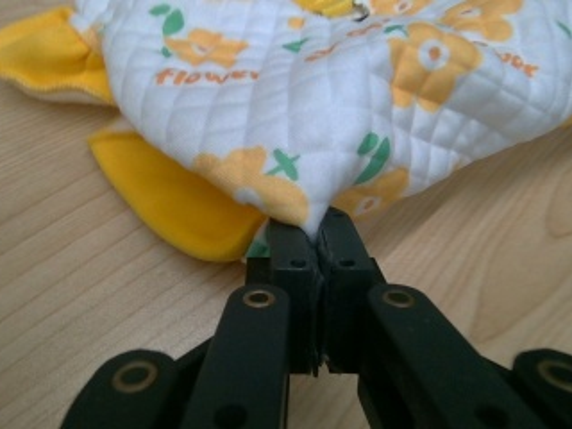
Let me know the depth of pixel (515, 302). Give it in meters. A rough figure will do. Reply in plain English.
The distance between the lens and pixel (515, 302) is 0.14m.
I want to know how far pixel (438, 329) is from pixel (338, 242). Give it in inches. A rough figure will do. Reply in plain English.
A straight line from pixel (438, 329) to pixel (338, 242) would be 1in long.
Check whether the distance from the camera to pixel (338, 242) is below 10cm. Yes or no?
Yes
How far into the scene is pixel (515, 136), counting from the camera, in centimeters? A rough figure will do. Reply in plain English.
Pixel (515, 136) is at a depth of 13cm.
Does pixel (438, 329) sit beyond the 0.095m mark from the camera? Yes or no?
No
